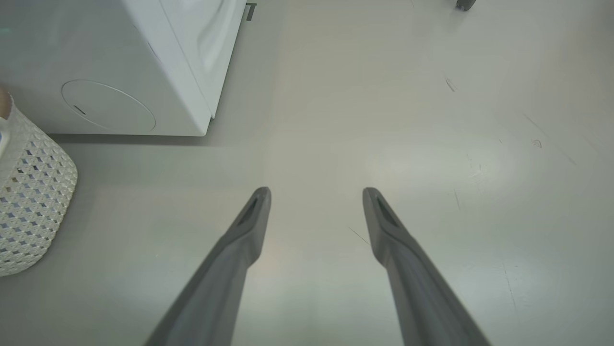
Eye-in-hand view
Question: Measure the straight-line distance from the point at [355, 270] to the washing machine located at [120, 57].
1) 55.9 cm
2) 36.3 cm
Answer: 2) 36.3 cm

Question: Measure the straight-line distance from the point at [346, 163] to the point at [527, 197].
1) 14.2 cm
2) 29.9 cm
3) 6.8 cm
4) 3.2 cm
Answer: 2) 29.9 cm

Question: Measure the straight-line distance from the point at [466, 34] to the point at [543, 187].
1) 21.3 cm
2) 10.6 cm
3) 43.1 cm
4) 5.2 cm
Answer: 3) 43.1 cm

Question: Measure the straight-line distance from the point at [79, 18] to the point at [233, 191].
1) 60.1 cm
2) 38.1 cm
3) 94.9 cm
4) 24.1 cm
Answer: 4) 24.1 cm

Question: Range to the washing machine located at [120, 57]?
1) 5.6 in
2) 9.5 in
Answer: 2) 9.5 in

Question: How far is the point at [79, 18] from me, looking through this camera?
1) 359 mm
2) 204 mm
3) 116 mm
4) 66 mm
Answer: 2) 204 mm

